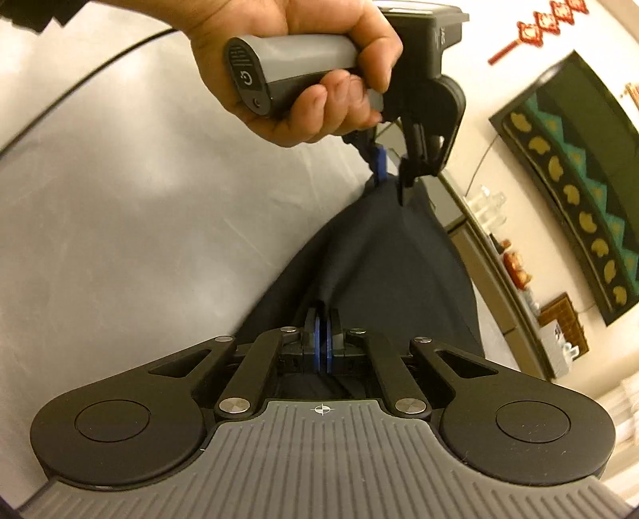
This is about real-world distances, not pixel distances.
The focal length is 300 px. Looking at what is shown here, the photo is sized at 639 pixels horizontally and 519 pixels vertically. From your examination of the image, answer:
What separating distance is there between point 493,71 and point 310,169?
182.3 cm

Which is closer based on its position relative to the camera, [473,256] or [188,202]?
[188,202]

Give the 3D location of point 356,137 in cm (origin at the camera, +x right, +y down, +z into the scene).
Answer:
(2.8, -10.7, 25.3)

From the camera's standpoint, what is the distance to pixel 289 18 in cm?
10.9

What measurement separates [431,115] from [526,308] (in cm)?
151.4

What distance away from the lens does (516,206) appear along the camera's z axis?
1480mm

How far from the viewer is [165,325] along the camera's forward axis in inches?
4.88

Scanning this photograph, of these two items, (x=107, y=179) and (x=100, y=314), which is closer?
(x=100, y=314)

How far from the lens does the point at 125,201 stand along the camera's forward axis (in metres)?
0.139

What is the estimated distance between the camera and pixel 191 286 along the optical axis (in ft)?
0.479

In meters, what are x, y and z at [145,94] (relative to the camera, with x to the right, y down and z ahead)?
(-0.154, -0.139, 0.194)

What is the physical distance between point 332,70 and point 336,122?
0.028 metres

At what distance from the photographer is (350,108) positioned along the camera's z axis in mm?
145

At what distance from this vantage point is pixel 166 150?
7.17 inches

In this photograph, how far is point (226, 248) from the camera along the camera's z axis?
177 millimetres

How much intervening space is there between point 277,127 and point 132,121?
127 mm

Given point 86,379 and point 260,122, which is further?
point 260,122
